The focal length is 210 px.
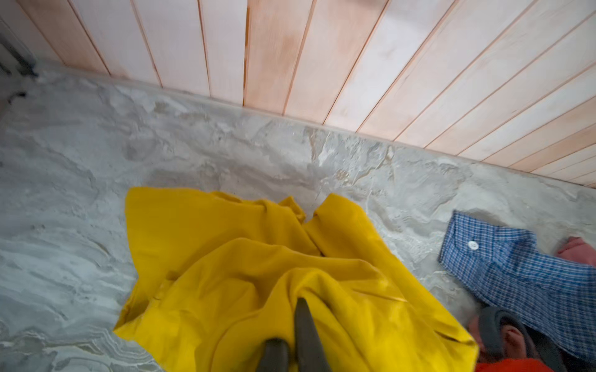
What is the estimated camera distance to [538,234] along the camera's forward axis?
0.37m

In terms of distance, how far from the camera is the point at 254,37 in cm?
24.6

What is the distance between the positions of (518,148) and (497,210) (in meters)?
0.13

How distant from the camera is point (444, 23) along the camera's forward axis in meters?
0.23

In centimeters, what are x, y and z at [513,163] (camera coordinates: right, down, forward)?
(46.1, -5.3, 43.3)

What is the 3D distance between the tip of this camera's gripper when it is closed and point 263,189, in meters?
0.19

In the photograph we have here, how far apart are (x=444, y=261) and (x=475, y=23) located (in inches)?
10.72

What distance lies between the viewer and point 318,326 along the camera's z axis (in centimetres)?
8.8

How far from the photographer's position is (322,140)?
12.70 inches

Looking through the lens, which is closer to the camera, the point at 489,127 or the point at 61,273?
the point at 61,273

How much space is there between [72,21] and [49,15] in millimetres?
21

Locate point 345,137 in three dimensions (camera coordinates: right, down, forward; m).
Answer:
(0.085, -0.079, 0.334)

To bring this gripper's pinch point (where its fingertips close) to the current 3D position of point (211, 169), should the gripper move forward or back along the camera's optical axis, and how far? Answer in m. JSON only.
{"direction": "forward", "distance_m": 0.170}

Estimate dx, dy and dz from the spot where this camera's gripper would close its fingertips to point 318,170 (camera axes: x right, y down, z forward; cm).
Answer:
(3.8, -7.8, 20.8)

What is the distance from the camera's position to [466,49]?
248mm

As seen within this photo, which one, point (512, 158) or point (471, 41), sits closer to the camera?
point (471, 41)

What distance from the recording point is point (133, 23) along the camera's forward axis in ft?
0.78

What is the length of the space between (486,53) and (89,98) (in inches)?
19.17

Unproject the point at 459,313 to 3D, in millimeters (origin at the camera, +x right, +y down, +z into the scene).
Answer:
(223, 154, 279)

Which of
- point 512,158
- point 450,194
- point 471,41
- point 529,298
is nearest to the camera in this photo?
point 471,41

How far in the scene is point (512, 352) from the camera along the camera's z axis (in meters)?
0.23

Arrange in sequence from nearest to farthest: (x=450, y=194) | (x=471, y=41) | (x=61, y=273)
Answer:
(x=61, y=273) < (x=471, y=41) < (x=450, y=194)

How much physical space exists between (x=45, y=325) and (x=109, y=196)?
0.376ft

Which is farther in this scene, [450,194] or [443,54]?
[450,194]

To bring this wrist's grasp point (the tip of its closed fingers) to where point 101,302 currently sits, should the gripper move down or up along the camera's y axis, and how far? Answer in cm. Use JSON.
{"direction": "down", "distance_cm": 4.6}

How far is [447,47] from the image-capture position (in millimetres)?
247

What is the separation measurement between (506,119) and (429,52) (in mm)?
201
